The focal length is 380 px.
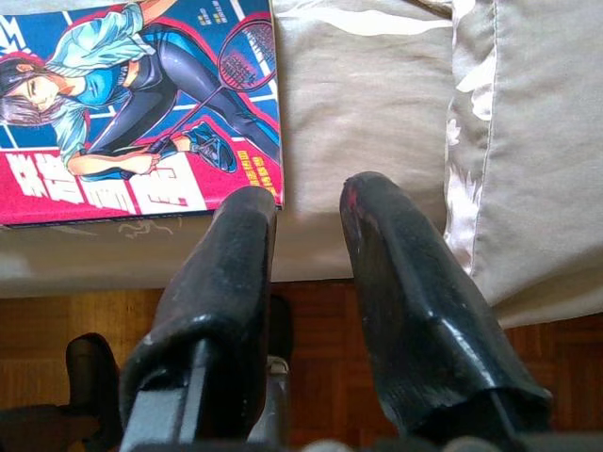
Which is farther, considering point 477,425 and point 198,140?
point 198,140

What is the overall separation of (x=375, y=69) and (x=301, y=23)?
0.204ft

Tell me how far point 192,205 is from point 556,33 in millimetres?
221

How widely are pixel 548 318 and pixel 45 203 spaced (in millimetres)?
317

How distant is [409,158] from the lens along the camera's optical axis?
0.832ft

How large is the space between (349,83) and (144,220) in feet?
0.566

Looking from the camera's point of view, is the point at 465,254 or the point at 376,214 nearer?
the point at 376,214

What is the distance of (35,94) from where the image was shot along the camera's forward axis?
10.24 inches

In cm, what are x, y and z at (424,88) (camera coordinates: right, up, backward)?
(8.6, 9.1, -25.3)

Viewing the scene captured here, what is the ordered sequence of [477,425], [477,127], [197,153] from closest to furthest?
[477,425] → [477,127] → [197,153]

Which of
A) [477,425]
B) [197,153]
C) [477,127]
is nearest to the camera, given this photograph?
[477,425]

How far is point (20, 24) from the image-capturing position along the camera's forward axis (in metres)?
0.263

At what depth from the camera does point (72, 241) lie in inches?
10.84

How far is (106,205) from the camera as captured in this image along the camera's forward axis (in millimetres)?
255

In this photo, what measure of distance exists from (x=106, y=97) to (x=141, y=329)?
1.803ft

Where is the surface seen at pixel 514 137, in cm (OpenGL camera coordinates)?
(10.9, 4.3, -18.6)

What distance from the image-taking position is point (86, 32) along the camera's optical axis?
26.1cm

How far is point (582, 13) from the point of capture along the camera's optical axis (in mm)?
169

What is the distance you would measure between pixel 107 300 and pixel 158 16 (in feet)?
1.933

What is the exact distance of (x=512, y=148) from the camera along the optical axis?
0.613 feet

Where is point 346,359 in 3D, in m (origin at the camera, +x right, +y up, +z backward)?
(0.090, -0.253, -0.692)

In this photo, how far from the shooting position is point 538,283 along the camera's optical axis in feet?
0.601

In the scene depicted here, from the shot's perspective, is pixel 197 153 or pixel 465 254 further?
pixel 197 153
